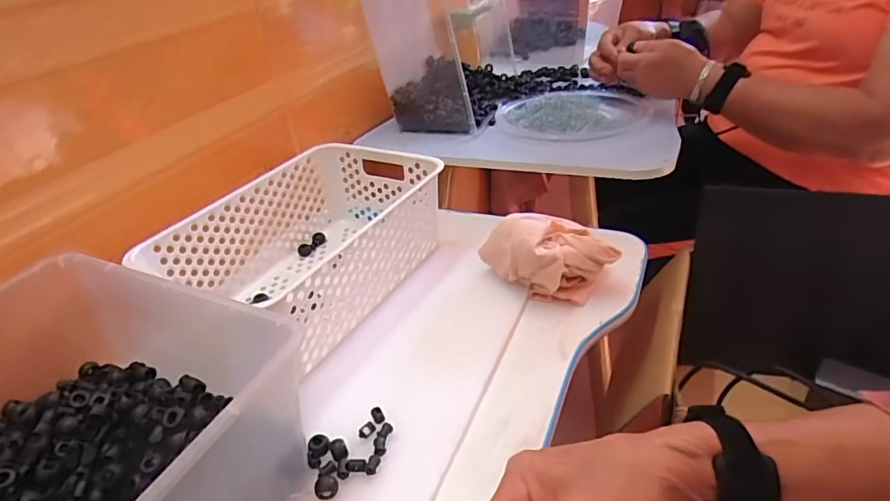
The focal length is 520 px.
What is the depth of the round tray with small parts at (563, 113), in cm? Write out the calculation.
Edge pixels: (495, 121), (651, 112)
True span ~ 25.2 cm
Apparent span = sqrt((651 - 495)**2 + (121 - 112)**2) = 156 px
Distance from the camera = focal length * true span / apparent span = 520 * 25.2 / 156 = 84.0 cm
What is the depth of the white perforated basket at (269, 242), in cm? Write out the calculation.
Edge pixels: (123, 264), (442, 163)
True span ~ 38.5 cm
Apparent span = sqrt((442 - 123)**2 + (264 - 163)**2) = 335 px
Distance from the camera = focal length * true span / apparent span = 520 * 38.5 / 335 = 59.8 cm
